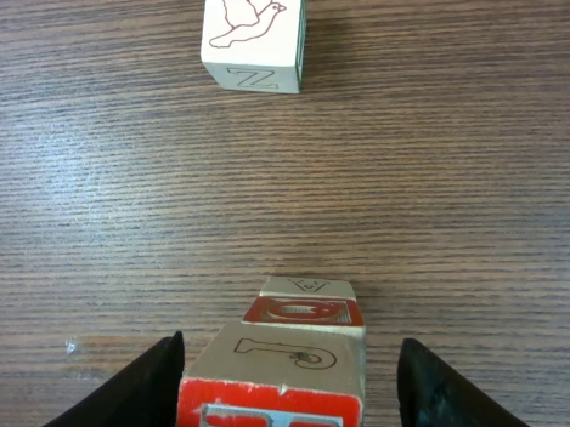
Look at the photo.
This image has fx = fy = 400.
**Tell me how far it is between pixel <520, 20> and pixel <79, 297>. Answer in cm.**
roughly 20.2 centimeters

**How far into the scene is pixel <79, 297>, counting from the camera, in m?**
Its depth is about 0.160 meters.

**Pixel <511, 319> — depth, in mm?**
Its depth is about 145 millimeters.

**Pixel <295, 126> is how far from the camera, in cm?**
15.2 centimeters or so.

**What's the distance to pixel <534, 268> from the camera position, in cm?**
It's roughly 14.4 centimeters from the lens.

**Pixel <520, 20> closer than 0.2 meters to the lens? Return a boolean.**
True

